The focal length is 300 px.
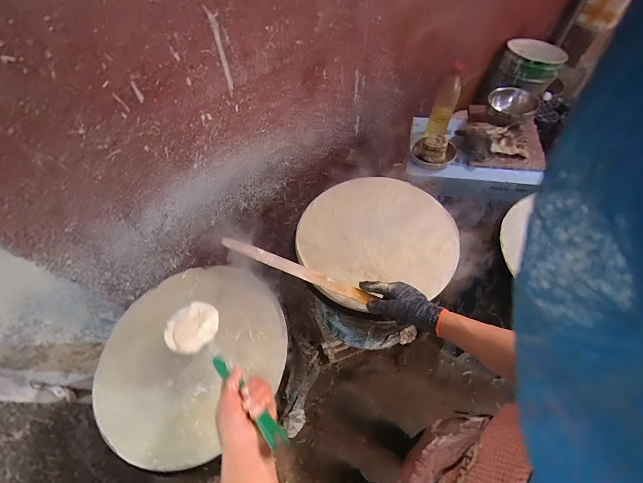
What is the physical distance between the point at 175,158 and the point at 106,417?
590 mm

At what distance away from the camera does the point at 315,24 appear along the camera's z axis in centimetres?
82.5

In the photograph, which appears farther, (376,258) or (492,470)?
(376,258)

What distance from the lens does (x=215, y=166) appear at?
2.869 feet

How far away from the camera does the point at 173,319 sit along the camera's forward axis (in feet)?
1.80

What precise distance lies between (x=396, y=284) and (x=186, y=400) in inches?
17.45

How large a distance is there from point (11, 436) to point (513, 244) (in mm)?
1377

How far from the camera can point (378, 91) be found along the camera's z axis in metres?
1.21

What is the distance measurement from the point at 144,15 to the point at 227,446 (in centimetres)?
72.6

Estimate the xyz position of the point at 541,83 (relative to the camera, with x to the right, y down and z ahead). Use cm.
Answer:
(124.1, -89.0, 166.7)

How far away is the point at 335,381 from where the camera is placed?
4.257 ft

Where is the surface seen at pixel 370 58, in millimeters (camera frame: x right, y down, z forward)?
(173, -645, 1044)

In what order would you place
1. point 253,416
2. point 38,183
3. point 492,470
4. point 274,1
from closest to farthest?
point 492,470 < point 253,416 < point 38,183 < point 274,1

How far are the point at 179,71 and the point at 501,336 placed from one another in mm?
817

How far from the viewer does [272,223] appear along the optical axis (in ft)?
4.14

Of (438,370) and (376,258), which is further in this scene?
(438,370)

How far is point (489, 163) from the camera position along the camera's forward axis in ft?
2.97

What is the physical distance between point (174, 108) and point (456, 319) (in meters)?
0.75

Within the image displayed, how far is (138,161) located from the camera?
712 millimetres

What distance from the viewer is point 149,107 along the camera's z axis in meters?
0.66

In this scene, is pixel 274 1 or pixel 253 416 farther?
pixel 274 1

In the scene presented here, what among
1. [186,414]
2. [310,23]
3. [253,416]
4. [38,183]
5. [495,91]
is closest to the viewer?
[253,416]

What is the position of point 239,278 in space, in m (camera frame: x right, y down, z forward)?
(-0.191, 0.087, 0.689)
